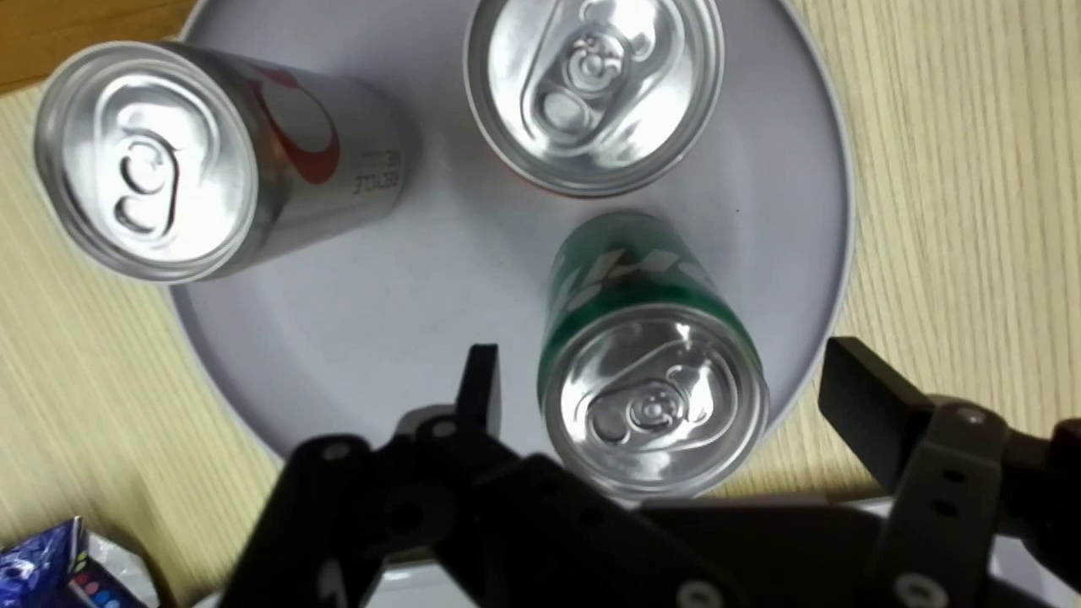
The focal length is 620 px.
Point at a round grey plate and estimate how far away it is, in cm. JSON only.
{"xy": [332, 334], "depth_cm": 26.2}
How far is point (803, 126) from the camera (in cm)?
22.1
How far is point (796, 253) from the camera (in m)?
0.23
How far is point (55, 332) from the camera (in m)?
0.28
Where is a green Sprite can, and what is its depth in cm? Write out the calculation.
Pixel: (651, 382)
Edge pixels: (546, 426), (724, 303)
Apparent span = √((724 - 546)² + (426 - 303)²) = 216 px
True span ≈ 5.3 cm
Distance from the camera = focal length × true span / apparent span = 620 × 5.3 / 216 = 15.2 cm
